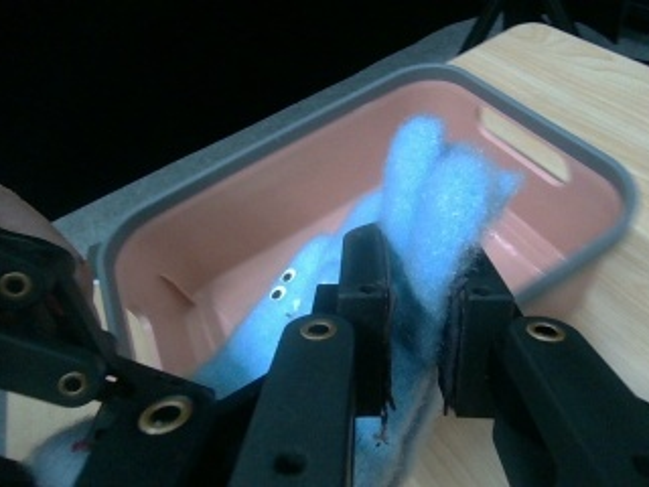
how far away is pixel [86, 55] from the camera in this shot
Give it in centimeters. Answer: It's roughly 104 cm from the lens.
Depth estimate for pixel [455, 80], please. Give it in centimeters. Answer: Estimated at 29 cm.
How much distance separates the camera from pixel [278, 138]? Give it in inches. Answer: 12 in or so.
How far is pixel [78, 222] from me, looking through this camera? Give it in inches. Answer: Maybe 52 in.
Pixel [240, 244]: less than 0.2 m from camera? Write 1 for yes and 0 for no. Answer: 0
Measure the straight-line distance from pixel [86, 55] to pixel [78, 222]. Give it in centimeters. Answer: It's about 50 cm.
